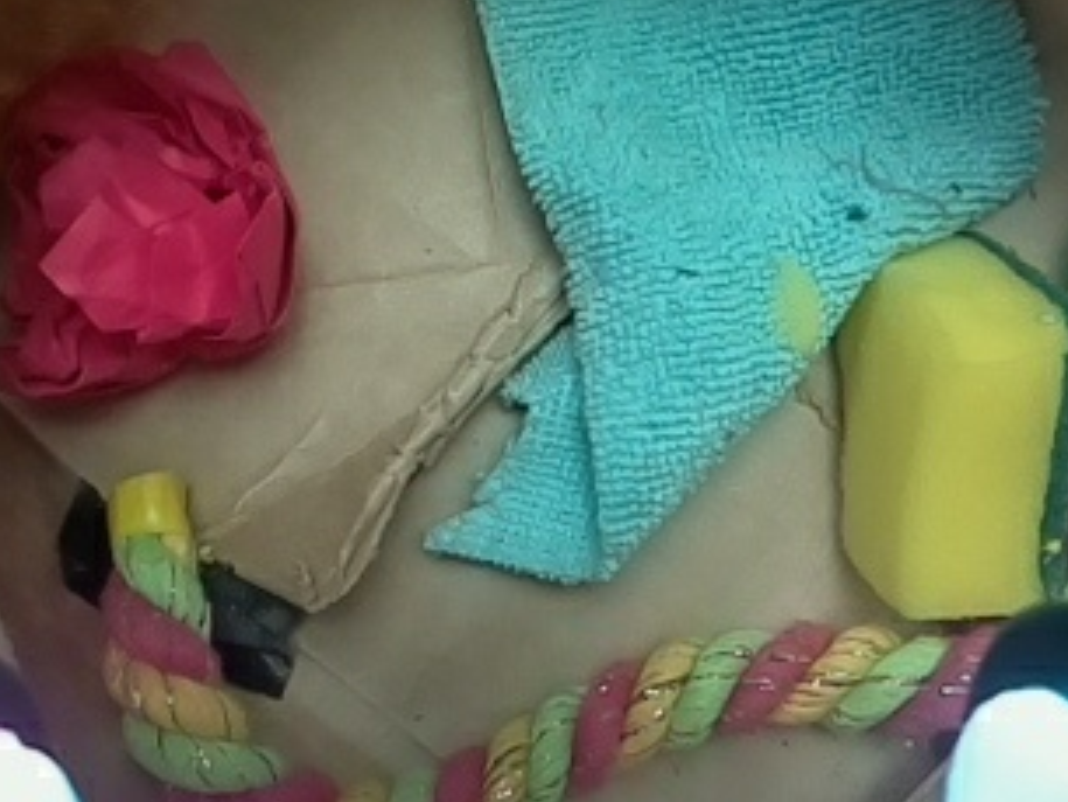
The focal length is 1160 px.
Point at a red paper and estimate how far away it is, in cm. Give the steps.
Position in the image: (145, 225)
Opposite edges: (12, 225), (292, 225)
Size in the image = 292 − 12 = 280 px
True size ≈ 4.2 cm
Distance from the camera = focal length × true size ÷ size in the image = 1160 × 4.2 ÷ 280 = 17.4 cm
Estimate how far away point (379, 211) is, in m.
0.21
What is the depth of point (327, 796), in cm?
17.8
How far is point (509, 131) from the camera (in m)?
0.21
